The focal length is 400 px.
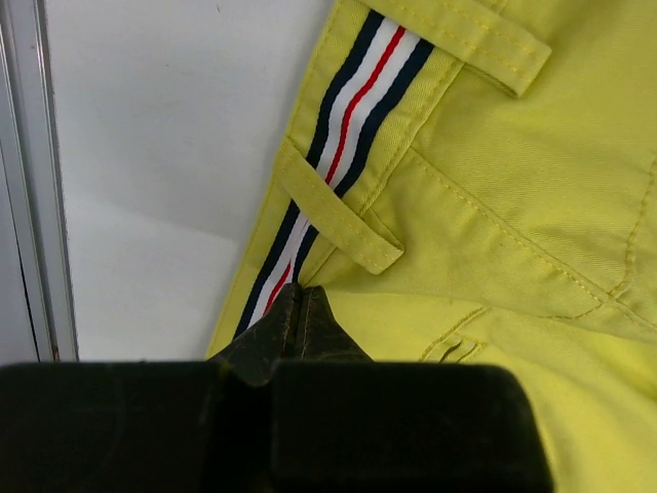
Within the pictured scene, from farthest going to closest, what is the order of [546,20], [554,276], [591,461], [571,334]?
[591,461]
[571,334]
[554,276]
[546,20]

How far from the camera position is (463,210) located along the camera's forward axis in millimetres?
127

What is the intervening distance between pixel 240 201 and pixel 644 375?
0.170 meters

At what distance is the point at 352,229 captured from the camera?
13.3 cm

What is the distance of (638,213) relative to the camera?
119 millimetres

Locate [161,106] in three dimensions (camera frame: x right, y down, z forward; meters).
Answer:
(-0.052, -0.047, 0.131)

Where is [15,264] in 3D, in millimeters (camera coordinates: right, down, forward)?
(-190, 9, 248)

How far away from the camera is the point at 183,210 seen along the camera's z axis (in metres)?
0.153

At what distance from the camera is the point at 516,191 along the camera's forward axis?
0.122 m

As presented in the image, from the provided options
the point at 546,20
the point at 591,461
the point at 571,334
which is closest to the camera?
the point at 546,20

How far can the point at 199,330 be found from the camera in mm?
192

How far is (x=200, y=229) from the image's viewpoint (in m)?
0.157

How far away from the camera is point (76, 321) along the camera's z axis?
0.659 ft

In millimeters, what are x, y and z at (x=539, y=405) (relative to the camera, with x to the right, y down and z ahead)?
(97, 69, 177)

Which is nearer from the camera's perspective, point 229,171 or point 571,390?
point 229,171

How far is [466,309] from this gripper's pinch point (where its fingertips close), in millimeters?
63

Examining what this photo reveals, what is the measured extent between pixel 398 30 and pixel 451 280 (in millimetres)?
80

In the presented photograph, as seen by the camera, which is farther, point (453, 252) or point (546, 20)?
point (453, 252)

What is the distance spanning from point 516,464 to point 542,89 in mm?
110

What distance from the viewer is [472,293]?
0.140 m

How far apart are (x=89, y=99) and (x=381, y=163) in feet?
0.326

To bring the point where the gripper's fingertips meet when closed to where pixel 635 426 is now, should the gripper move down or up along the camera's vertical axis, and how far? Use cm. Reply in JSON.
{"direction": "down", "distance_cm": 5.8}

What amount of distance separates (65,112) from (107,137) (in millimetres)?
16

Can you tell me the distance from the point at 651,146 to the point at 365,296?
0.099m

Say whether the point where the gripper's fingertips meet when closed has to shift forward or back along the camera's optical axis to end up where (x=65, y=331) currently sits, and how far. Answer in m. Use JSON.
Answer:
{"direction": "forward", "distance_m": 0.126}

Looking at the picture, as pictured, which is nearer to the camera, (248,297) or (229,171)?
(229,171)

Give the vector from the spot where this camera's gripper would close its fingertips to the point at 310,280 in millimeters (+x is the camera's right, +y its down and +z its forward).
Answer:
(2, -5, 1)
